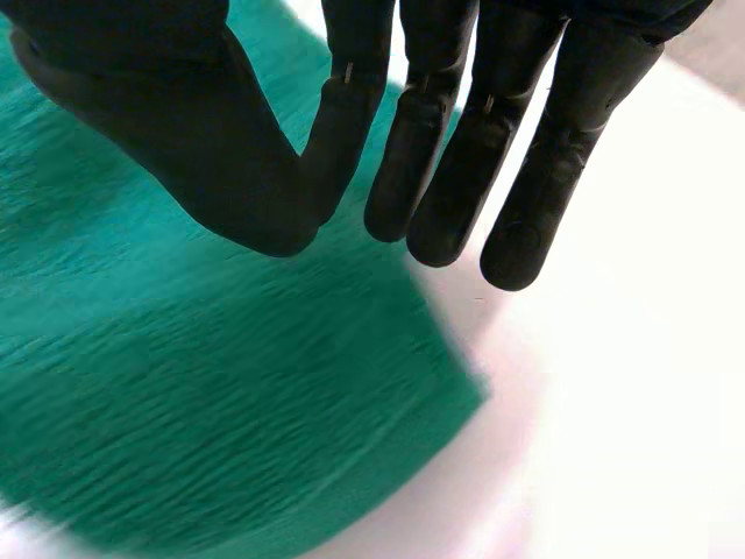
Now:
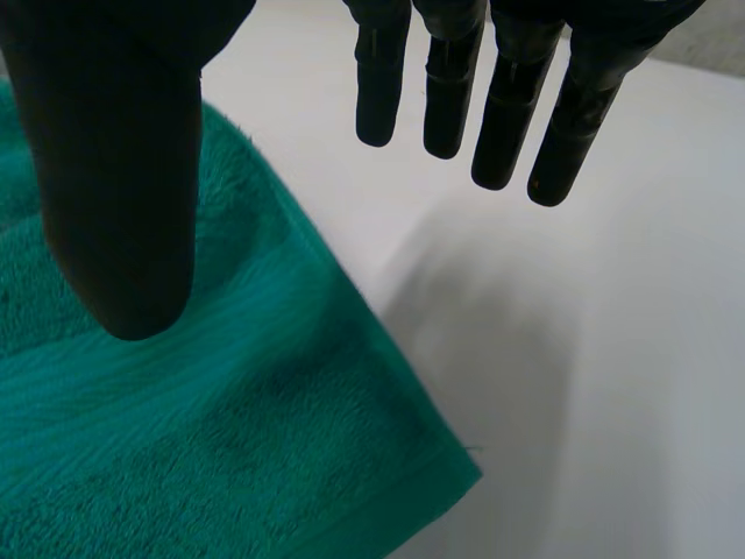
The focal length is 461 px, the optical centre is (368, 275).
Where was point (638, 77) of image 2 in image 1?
out of view
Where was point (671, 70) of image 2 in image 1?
out of view
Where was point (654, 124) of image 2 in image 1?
out of view
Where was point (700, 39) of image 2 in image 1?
out of view
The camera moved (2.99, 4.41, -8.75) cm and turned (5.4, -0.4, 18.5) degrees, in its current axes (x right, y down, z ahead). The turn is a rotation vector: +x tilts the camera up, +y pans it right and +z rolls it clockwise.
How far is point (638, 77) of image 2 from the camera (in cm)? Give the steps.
Same point in image 1: out of view, so can't triangulate
Depth by eye ≈ 51.9 cm
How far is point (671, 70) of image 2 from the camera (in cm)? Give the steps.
Same point in image 1: out of view, so can't triangulate
Depth by eye ≈ 52.7 cm
